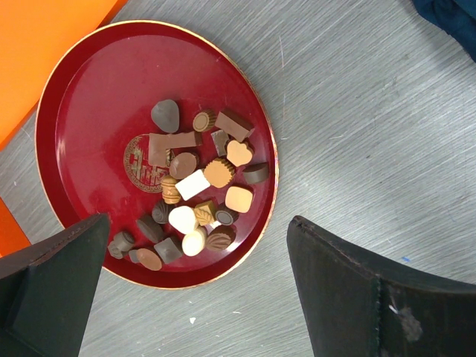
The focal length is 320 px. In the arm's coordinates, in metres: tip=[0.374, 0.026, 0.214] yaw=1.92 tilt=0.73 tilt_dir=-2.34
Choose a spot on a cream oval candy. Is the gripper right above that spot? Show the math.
Cream oval candy: at (193, 245)
Going straight down, the gripper lands at: (267, 160)
Gap right in the picture ~ -0.080 m
Gap up in the picture ~ -0.104 m
Picture right, in the arm's axes = (cos(yaw), sin(yaw)) = (cos(1.92), sin(1.92)) = (-0.342, 0.940)
Picture up, in the arm's axes = (-sin(yaw), cos(yaw)) = (-0.940, -0.342)
Move = gap right * picture right + gap up * picture up = -0.080 * (-0.342, 0.940) + (-0.104) * (-0.940, -0.342) = (0.125, -0.040) m
Goal = tip + move = (0.374, 0.026) + (0.125, -0.040) = (0.499, -0.014) m
Distance to move = sqrt(0.125**2 + (-0.040)**2) = 0.131 m
Lined up (within 0.02 m)? 0.131 >= 0.02, so no
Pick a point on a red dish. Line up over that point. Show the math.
Red dish: at (143, 62)
Going straight down, the gripper lands at: (267, 160)
Gap right in the picture ~ -0.139 m
Gap up in the picture ~ 0.098 m
Picture right, in the arm's axes = (cos(yaw), sin(yaw)) = (cos(1.92), sin(1.92)) = (-0.342, 0.940)
Picture up, in the arm's axes = (-sin(yaw), cos(yaw)) = (-0.940, -0.342)
Move = gap right * picture right + gap up * picture up = -0.139 * (-0.342, 0.940) + 0.098 * (-0.940, -0.342) = (-0.045, -0.164) m
Goal = tip + move = (0.374, 0.026) + (-0.045, -0.164) = (0.329, -0.138) m
Distance to move = sqrt((-0.045)**2 + (-0.164)**2) = 0.170 m
Lined up before moving (within 0.02 m)? 0.170 >= 0.02, so no
